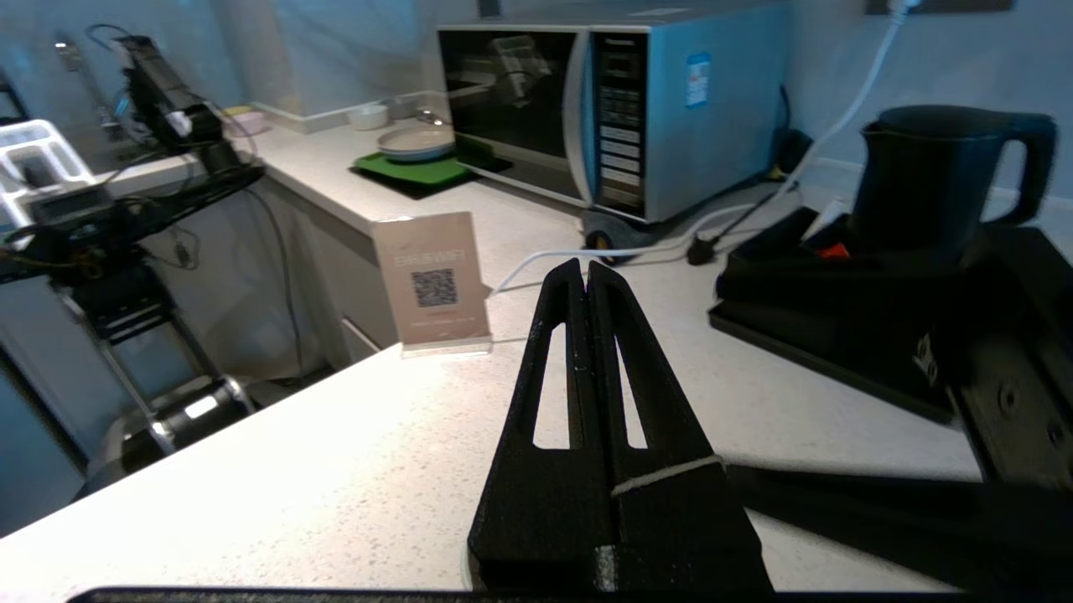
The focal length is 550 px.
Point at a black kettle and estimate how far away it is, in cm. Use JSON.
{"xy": [922, 184], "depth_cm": 56.3}
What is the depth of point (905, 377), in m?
0.496
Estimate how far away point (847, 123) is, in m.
0.840
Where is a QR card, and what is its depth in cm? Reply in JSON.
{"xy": [432, 280], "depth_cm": 57.5}
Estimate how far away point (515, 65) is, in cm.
82.7
